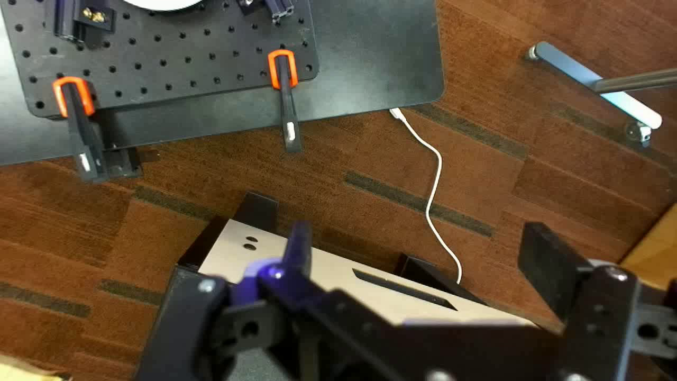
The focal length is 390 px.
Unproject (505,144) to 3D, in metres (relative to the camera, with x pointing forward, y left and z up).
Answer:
(1.423, -0.601, 0.175)

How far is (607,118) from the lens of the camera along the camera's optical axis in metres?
1.476

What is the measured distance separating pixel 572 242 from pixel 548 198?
21.5 cm

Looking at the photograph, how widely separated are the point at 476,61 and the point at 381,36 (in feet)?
3.358

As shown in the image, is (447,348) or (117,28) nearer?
(447,348)

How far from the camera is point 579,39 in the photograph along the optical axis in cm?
141.3

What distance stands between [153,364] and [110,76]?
399 millimetres

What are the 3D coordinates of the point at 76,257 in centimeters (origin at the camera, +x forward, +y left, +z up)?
(123.7, 84.3, -21.0)

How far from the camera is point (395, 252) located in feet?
4.633

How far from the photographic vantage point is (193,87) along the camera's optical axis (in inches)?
16.17

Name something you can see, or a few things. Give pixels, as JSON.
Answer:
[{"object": "white cable", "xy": [436, 174]}]

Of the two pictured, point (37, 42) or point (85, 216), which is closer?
point (37, 42)

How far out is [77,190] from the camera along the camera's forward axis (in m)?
1.212

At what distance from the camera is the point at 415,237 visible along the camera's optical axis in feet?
4.653

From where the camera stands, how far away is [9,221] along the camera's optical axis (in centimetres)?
119.1

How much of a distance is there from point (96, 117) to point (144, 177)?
89.8 centimetres

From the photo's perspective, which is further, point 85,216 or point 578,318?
point 85,216

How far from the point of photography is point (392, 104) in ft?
1.598
